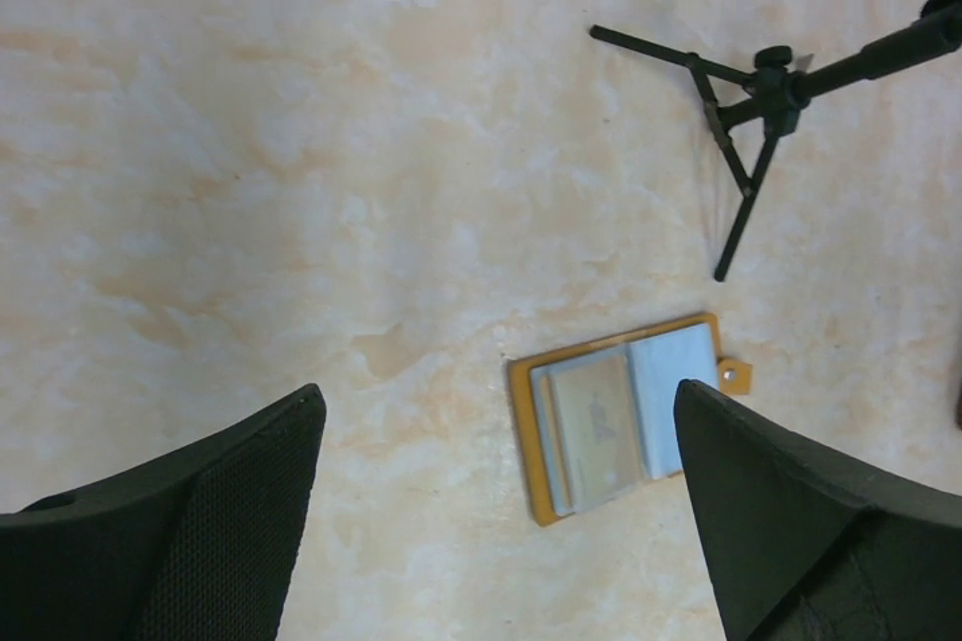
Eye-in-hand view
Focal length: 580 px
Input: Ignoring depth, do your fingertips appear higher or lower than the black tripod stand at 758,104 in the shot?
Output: lower
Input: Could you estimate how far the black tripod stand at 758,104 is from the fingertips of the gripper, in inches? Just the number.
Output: 11.7
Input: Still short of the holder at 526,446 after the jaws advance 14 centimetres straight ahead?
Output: no
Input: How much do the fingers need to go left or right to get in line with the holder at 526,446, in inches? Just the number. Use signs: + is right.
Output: 0.6
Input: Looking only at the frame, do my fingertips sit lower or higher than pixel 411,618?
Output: higher
